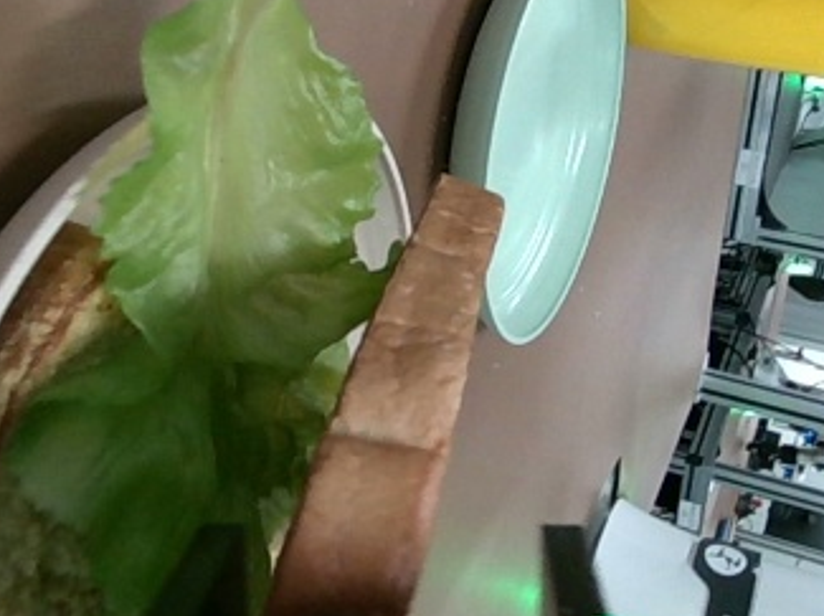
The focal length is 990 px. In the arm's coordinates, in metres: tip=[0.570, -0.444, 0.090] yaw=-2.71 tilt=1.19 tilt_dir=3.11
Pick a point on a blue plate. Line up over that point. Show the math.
Blue plate: at (538, 105)
Where the gripper would land: (73, 460)
Offset right in the image ≈ 0.332 m
Offset up in the image ≈ -0.067 m, after correcting for the viewing angle (in raw pixels, the point is above the landing spot)
Image right, in the arm's axes = (cos(yaw), sin(yaw)) = (cos(-2.71), sin(-2.71)) = (-0.908, -0.418)
Image up, in the arm's axes = (-sin(yaw), cos(yaw)) = (0.418, -0.908)
Move = offset right × image right + offset up × image up = 0.332 × (-0.908, -0.418) + (-0.067) × (0.418, -0.908) = (-0.329, -0.078) m
Goal = tip + move = (0.570, -0.444) + (-0.329, -0.078) = (0.241, -0.522) m
Distance to move = √((-0.329)² + (-0.078)²) = 0.338 m
Lined up before moving (within 0.02 m)? 0.338 ≥ 0.02, so no
